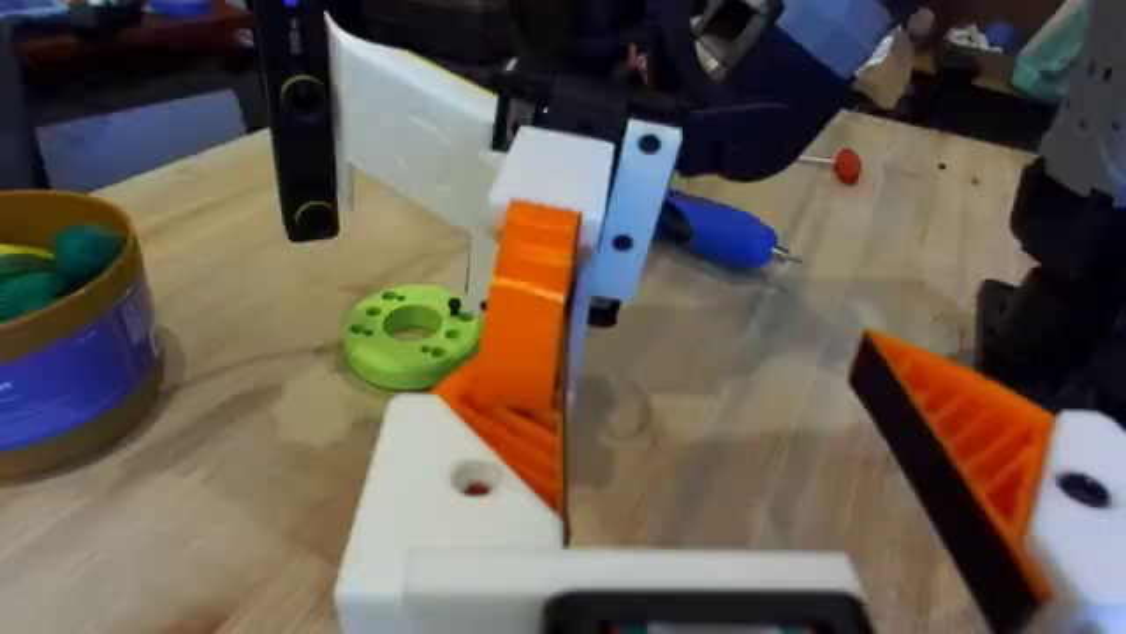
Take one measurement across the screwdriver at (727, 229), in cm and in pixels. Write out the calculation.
True size ≈ 4.8 cm
Edges: (718, 265), (734, 208)
Size in the image = sqrt((734 - 718)^2 + (265 - 208)^2) = 59 px
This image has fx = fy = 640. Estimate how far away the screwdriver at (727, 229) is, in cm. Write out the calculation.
Distance from the camera = focal length * true size / size in the image = 640 * 4.8 / 59 = 52.1 cm
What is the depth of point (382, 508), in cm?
15.6
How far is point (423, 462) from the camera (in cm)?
16.8
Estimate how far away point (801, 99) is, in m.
0.310
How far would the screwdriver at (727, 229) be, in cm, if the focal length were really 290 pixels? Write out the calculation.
Distance from the camera = focal length * true size / size in the image = 290 * 4.8 / 59 = 23.6 cm
